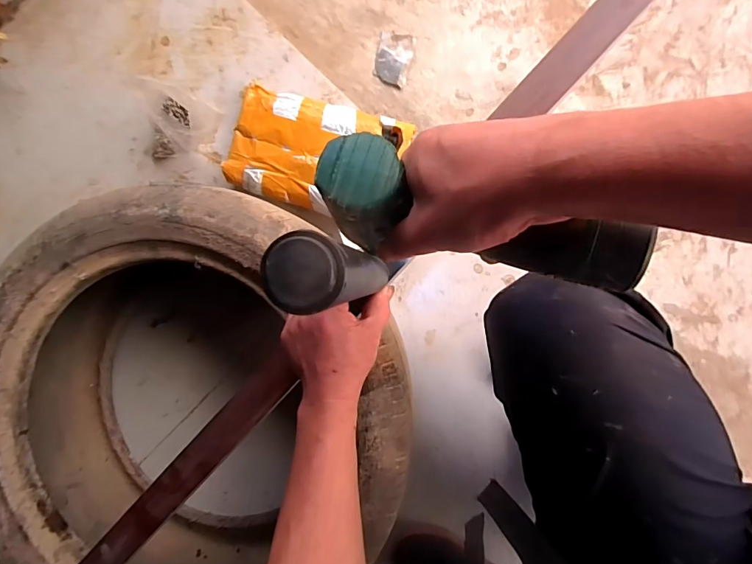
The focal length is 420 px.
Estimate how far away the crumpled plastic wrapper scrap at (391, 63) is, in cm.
79.9
